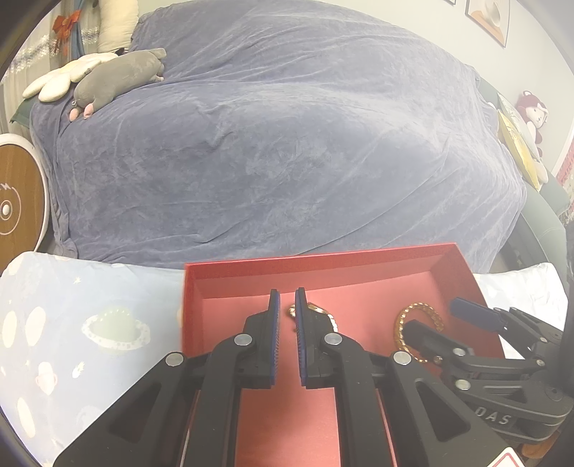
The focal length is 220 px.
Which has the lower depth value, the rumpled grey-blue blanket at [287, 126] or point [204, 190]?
rumpled grey-blue blanket at [287, 126]
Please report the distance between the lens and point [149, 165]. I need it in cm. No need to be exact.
53
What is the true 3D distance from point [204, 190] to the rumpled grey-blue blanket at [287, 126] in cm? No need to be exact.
30
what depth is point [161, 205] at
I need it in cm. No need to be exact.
62
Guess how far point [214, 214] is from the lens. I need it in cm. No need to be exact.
64
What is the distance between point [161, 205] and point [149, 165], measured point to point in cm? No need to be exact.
14
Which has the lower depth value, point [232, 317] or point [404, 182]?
point [232, 317]
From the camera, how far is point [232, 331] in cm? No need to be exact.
15
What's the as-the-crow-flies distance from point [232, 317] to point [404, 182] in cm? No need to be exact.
62
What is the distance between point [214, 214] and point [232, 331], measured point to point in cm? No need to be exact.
55
